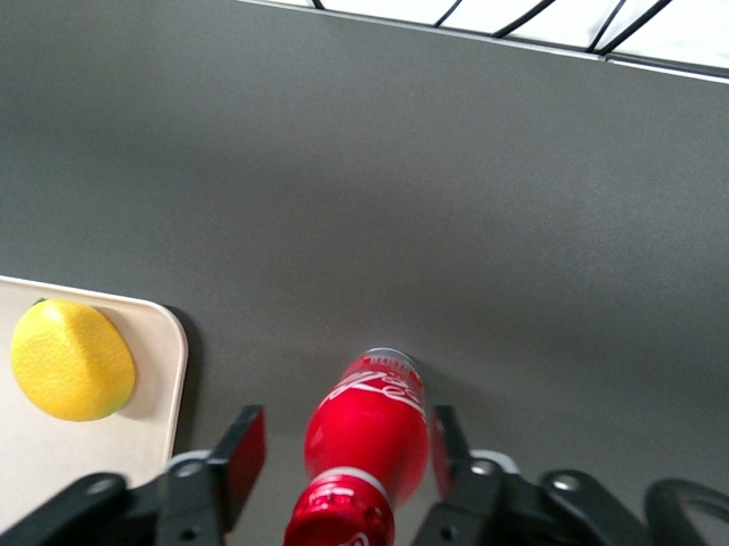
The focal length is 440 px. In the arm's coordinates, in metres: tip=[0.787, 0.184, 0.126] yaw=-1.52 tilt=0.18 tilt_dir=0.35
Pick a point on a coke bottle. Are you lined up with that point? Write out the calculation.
Coke bottle: pixel (370, 427)
Going straight down, the gripper lands at: (342, 424)
Gap right in the image: about 0.010 m
Gap up in the image: about -0.001 m
Image right, in the arm's axes = (cos(yaw), sin(yaw)) = (cos(-1.52), sin(-1.52)) = (0.051, -0.999)
Image up, in the arm's axes = (-sin(yaw), cos(yaw)) = (0.999, 0.051)
Move = gap right * image right + gap up * image up = 0.010 * (0.051, -0.999) + (-0.001) * (0.999, 0.051) = (0.000, -0.010) m
Goal = tip + move = (0.787, 0.184) + (0.000, -0.010) = (0.787, 0.174) m
Distance to move = sqrt(0.000^2 + (-0.010)^2) = 0.010 m
Lined up (within 0.02 m)? 0.010 < 0.02, so yes
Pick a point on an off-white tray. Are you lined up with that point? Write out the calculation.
Off-white tray: pixel (46, 466)
Going straight down, the gripper lands at: (342, 424)
Gap right in the image: about -0.228 m
Gap up in the image: about -0.070 m
Image right, in the arm's axes = (cos(yaw), sin(yaw)) = (cos(-1.52), sin(-1.52)) = (0.051, -0.999)
Image up, in the arm's axes = (-sin(yaw), cos(yaw)) = (0.999, 0.051)
Move = gap right * image right + gap up * image up = -0.228 * (0.051, -0.999) + (-0.070) * (0.999, 0.051) = (-0.082, 0.224) m
Goal = tip + move = (0.787, 0.184) + (-0.082, 0.224) = (0.705, 0.408) m
Distance to move = sqrt((-0.082)^2 + 0.224^2) = 0.239 m
Lined up (within 0.02 m)? 0.239 >= 0.02, so no
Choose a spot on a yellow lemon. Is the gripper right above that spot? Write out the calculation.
Yellow lemon: pixel (72, 360)
Going straight down, the gripper lands at: (342, 424)
Gap right in the image: about -0.173 m
Gap up in the image: about 0.011 m
Image right, in the arm's axes = (cos(yaw), sin(yaw)) = (cos(-1.52), sin(-1.52)) = (0.051, -0.999)
Image up, in the arm's axes = (-sin(yaw), cos(yaw)) = (0.999, 0.051)
Move = gap right * image right + gap up * image up = -0.173 * (0.051, -0.999) + 0.011 * (0.999, 0.051) = (0.002, 0.173) m
Goal = tip + move = (0.787, 0.184) + (0.002, 0.173) = (0.789, 0.357) m
Distance to move = sqrt(0.002^2 + 0.173^2) = 0.173 m
Lined up (within 0.02 m)? 0.173 >= 0.02, so no
